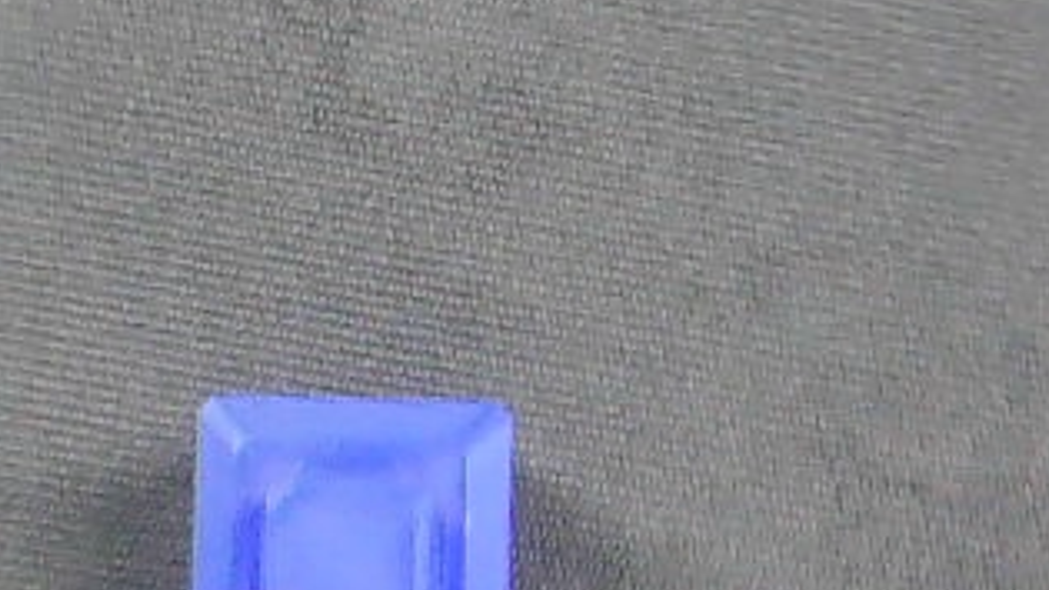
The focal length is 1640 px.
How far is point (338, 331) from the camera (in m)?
0.303
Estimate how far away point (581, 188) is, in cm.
30.4
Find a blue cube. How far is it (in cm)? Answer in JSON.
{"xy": [354, 515], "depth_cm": 21.5}
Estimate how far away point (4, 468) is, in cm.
30.2
